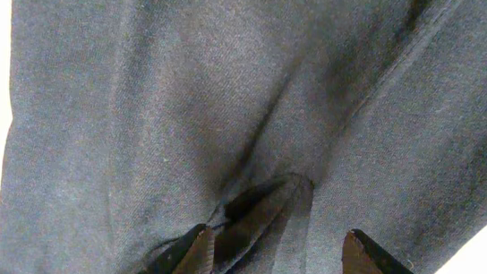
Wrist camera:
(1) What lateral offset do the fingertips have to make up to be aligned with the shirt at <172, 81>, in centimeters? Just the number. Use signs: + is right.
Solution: -3.8
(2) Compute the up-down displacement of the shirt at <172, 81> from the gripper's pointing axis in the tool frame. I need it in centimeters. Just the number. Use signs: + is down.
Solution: -4.4
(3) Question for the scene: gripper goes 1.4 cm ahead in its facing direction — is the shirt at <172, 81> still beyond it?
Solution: yes
